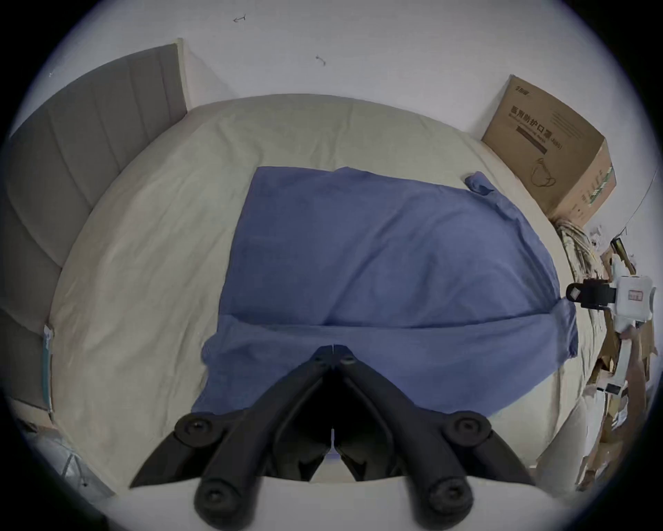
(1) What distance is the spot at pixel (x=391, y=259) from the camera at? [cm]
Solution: Approx. 21.9 centimeters.
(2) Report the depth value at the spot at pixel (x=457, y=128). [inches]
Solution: Approx. 28.2 inches.
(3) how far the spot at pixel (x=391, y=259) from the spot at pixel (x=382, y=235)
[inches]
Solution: Approx. 1.3 inches.
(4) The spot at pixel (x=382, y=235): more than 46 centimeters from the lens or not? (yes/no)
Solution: No.
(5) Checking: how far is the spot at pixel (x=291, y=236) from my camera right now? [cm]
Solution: Approx. 21.7 centimeters.
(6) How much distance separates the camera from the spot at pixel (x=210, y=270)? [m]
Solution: Approx. 0.184 meters.
